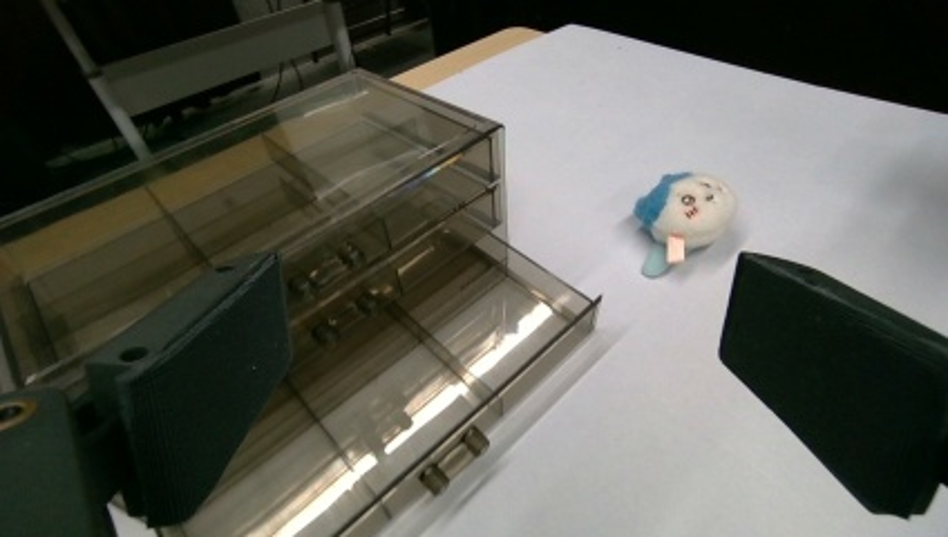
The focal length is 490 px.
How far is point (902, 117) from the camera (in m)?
0.424
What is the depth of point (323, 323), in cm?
23.0
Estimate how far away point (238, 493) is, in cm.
22.9
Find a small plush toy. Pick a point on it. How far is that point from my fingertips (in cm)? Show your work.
Where the fingertips would meet: pixel (517, 277), depth: about 11.2 cm
Small plush toy: pixel (685, 209), depth: about 30.8 cm
Forward = object depth - fingertip depth = 30.8 - 11.2 = 19.6 cm
Right of the fingertips: about 12.4 cm
Down from the fingertips: about -4.0 cm
Straight-line distance = sqrt(forward^2 + right^2 + down^2) = sqrt(19.6^2 + 12.4^2 + (-4.0)^2) = 23.5 cm
